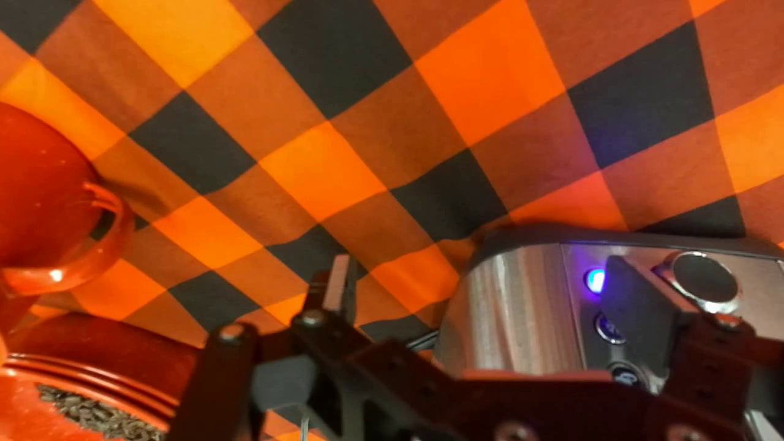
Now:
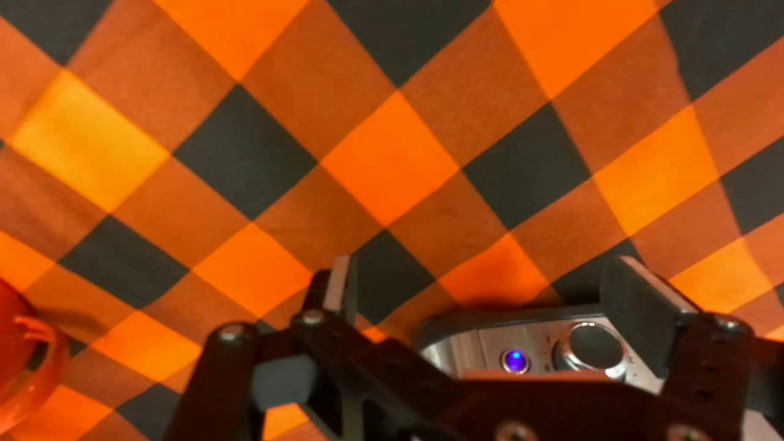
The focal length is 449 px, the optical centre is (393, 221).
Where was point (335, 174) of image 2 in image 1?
[428, 78]
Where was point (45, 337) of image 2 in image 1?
[111, 207]
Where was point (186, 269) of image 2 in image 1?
[253, 161]
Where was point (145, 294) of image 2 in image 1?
[210, 181]
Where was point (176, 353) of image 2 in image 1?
[234, 245]
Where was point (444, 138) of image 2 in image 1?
[558, 51]
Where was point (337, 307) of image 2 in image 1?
on the gripper
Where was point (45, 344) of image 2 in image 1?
[112, 214]
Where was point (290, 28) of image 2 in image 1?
out of view
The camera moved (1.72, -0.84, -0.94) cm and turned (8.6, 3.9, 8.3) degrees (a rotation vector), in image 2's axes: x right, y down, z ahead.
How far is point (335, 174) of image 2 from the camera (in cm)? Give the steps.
Match in image 1: (428, 78)
Lens distortion: small
Corrected for the turn = (428, 78) rotated by (-8.6, -3.9, -8.3) degrees = (381, 148)
Disparity in x = 381 − 335 = 46 px
Pixels from centre = 381 − 393 = -12 px
Depth = (focal length × move right − pixels from centre × move ahead) / disparity = (449 × 1.72 − (-12) × (-0.94)) / 46 = (772.28 − 11.28) / 46 = 761 / 46 = 16.5 cm
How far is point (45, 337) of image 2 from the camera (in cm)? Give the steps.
Match in image 1: (111, 207)
Lens distortion: small
Corrected for the turn = (111, 207) rotated by (-8.6, -3.9, -8.3) degrees = (68, 321)
Disparity in x = 68 − 45 = 23 px
Pixels from centre = 68 − 393 = -325 px
Depth = (focal length × move right − pixels from centre × move ahead) / disparity = (449 × 1.72 − (-325) × (-0.94)) / 23 = (772.28 − 305.5) / 23 = 466.78 / 23 = 20.3 cm
